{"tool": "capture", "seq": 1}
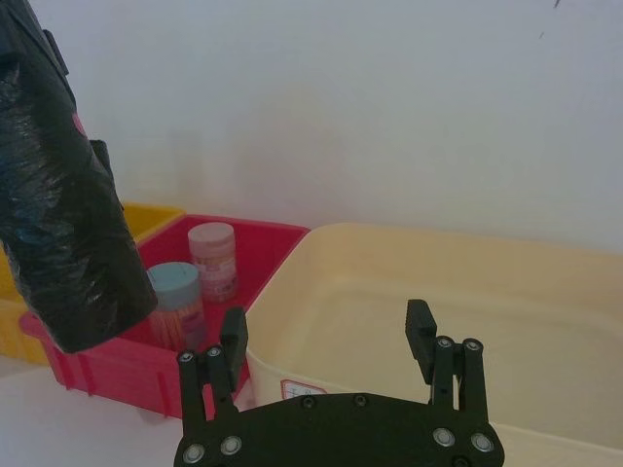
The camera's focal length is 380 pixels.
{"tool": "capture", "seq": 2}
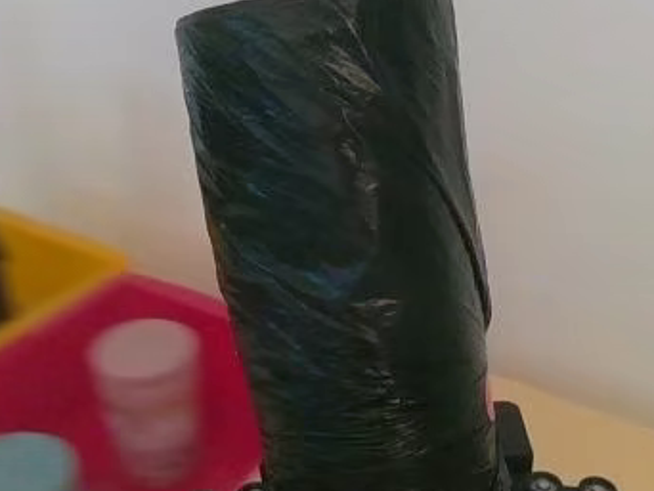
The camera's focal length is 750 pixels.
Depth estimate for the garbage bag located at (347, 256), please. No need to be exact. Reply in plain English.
Roughly 11 cm.
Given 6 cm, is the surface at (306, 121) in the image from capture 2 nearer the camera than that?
no
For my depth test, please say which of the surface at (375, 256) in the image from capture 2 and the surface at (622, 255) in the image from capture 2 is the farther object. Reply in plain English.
The surface at (622, 255) in the image from capture 2.
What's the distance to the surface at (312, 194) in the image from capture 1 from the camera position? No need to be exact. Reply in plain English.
The depth is 50 cm.
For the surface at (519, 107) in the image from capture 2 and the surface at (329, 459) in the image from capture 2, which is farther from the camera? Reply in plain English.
It would be the surface at (519, 107) in the image from capture 2.
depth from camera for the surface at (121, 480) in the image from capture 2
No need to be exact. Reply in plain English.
Roughly 40 cm from the viewpoint.
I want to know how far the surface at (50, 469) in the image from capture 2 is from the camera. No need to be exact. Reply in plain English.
About 30 cm from the camera.
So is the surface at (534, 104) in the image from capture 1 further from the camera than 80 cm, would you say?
no
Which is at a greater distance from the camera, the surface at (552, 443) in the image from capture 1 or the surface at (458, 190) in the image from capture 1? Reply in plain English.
The surface at (458, 190) in the image from capture 1 is farther.
